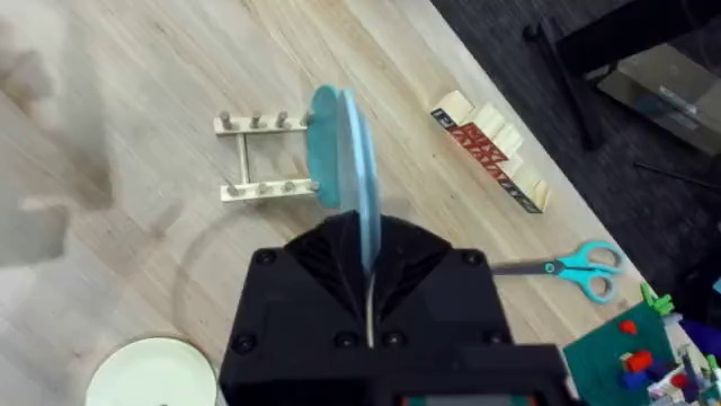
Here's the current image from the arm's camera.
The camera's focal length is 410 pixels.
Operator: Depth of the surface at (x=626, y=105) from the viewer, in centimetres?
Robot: Roughly 162.5 cm.
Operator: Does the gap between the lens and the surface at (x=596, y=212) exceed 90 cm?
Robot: Yes
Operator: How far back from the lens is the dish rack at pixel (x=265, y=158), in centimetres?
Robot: The depth is 43.6 cm.
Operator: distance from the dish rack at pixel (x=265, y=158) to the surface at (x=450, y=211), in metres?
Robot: I get 0.222 m.
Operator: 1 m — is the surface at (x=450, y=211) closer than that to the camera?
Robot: Yes
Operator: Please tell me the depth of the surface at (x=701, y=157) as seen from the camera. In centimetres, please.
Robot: Somewhere near 178.1 cm.
